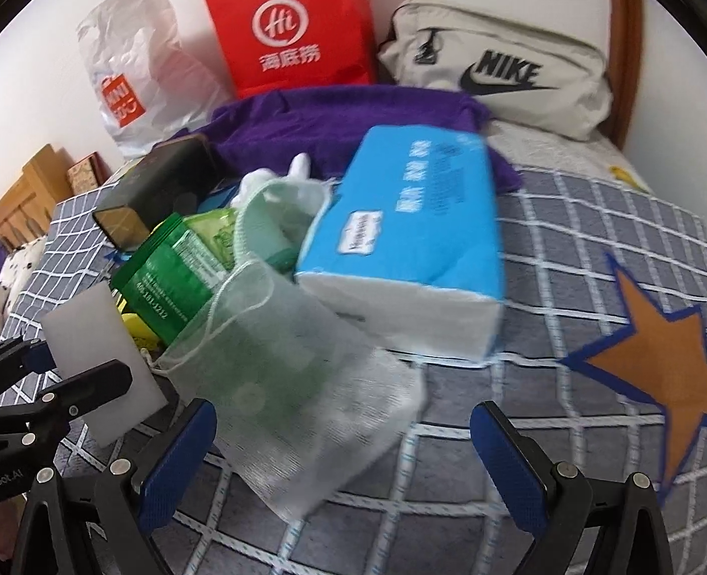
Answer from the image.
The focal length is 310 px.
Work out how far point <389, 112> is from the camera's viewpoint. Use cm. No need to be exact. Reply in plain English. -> Roughly 36 cm from the viewpoint.
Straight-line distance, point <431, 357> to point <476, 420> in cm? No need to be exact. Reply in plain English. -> It's about 5 cm.
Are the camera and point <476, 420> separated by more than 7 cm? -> Yep
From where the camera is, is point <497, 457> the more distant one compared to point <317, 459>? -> Nope
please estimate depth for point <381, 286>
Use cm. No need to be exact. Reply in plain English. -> Roughly 12 cm from the viewpoint.
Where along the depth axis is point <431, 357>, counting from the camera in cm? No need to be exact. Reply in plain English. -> It's 15 cm away.
